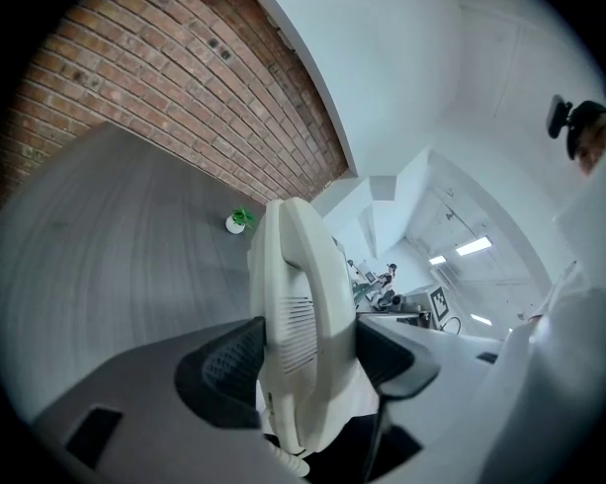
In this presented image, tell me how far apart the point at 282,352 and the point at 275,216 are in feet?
0.347

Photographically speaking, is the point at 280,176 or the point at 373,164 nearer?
the point at 280,176

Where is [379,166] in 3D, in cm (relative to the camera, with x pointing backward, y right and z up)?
(-99.7, 57.6, 58.2)

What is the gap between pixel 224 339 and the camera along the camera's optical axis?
0.069 m

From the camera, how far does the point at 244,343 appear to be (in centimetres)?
8.1

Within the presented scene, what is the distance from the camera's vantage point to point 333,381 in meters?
0.078

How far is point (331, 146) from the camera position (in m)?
0.900

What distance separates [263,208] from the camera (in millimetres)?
931

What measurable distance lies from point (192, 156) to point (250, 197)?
403 millimetres

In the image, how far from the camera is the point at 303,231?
105 mm

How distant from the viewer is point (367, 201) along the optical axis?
1.338 metres

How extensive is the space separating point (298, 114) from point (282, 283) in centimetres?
87.3

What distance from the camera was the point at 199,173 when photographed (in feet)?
1.841

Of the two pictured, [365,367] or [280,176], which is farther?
[280,176]

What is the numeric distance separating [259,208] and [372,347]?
885mm

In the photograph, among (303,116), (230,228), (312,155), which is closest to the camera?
(230,228)

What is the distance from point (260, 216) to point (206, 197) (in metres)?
0.328

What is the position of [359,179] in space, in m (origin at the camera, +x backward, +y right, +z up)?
(-1.078, 0.437, 0.495)

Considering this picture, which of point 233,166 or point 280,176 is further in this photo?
point 280,176

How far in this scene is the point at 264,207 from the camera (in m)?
0.962

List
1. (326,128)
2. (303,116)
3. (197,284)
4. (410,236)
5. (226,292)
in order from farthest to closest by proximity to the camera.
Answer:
1. (410,236)
2. (326,128)
3. (303,116)
4. (226,292)
5. (197,284)

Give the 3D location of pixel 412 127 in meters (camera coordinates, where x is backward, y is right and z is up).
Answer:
(-0.909, 0.917, 0.979)

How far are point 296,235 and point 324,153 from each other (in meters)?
1.016
